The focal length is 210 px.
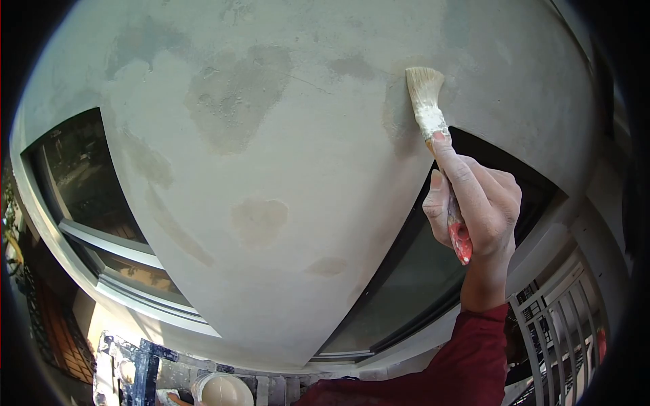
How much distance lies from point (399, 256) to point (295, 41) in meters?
0.439

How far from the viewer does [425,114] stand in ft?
0.533

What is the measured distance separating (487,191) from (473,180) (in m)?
0.016

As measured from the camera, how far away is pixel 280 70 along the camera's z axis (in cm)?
15.6

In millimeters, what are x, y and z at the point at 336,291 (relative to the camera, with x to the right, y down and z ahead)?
(31, 175, 409)

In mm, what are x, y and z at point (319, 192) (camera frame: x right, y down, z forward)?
(-2, -18, 246)

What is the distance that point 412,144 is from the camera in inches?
8.16

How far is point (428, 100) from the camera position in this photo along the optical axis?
16.2 cm

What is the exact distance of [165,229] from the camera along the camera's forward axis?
279 mm

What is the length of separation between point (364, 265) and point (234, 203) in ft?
0.782

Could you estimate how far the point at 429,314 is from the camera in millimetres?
888

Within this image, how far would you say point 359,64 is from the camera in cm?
15.4

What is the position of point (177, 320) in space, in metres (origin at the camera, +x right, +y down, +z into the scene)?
(-0.692, 0.539, 0.716)

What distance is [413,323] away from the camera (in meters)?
0.984

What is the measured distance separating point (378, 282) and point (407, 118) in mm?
453

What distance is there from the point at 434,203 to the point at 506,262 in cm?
13.8

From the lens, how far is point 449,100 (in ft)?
0.557

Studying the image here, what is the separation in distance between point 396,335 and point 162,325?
146.9cm
